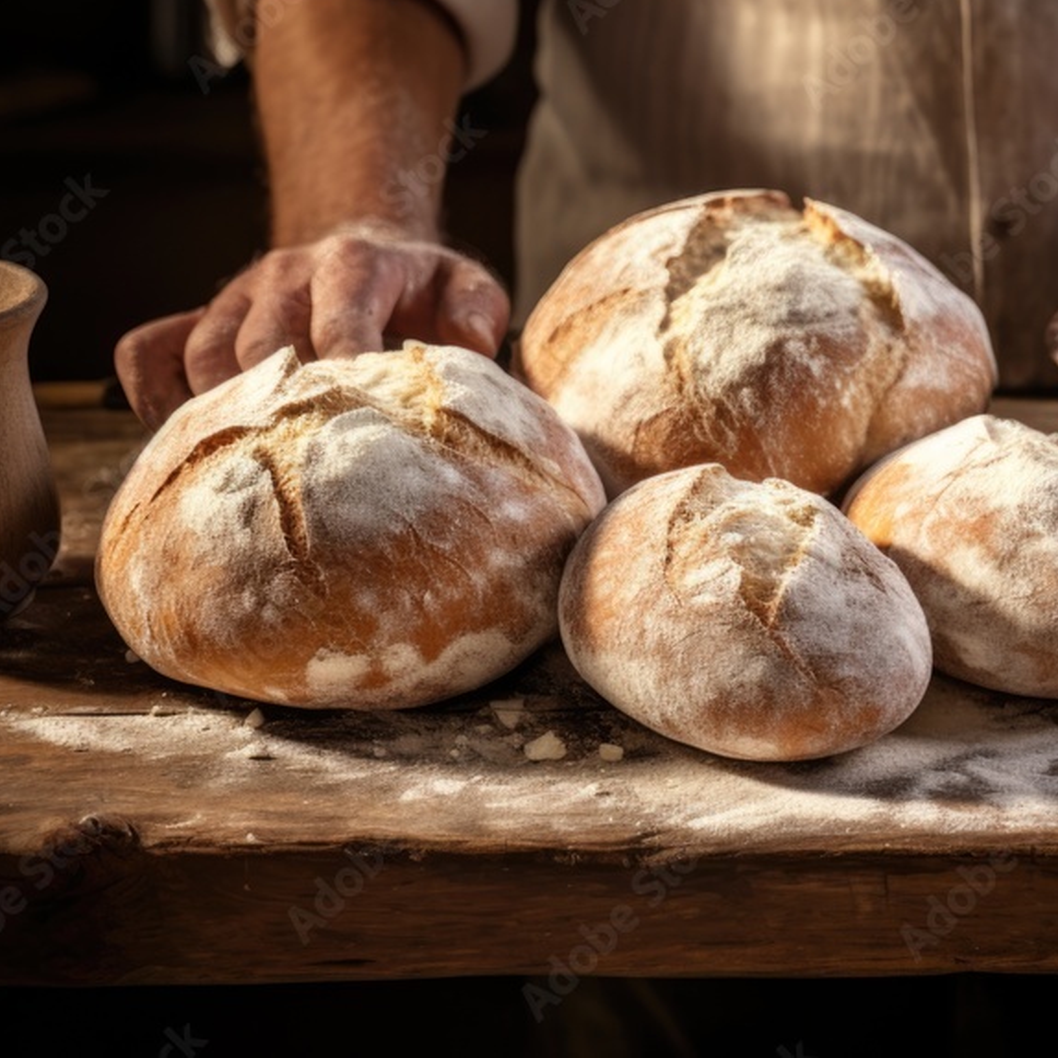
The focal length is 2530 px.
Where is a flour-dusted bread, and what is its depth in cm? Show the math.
Location: (347, 529)
Opposite edges: (96, 574), (598, 485)
Size in the image = √((598 - 96)² + (574 - 485)²) = 510 px
True size ≈ 19.3 cm
Depth = focal length × true size / size in the image = 2530 × 19.3 / 510 = 95.7 cm
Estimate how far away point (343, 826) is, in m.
0.896
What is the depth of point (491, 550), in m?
0.959
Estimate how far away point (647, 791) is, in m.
0.921
